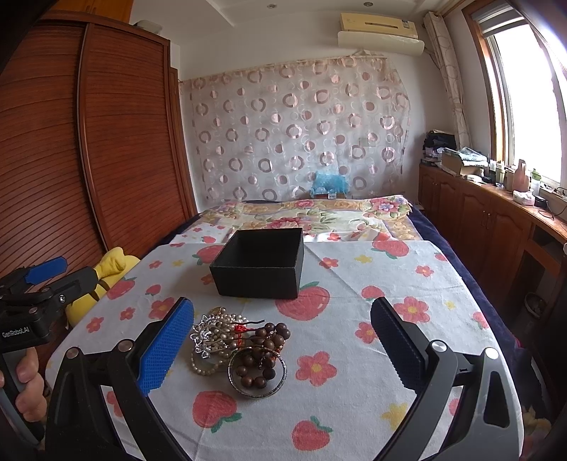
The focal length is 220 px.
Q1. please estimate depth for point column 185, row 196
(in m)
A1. 1.41

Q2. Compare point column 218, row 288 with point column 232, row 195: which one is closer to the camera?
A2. point column 218, row 288

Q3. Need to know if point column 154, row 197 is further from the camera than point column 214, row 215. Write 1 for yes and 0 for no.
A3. 0

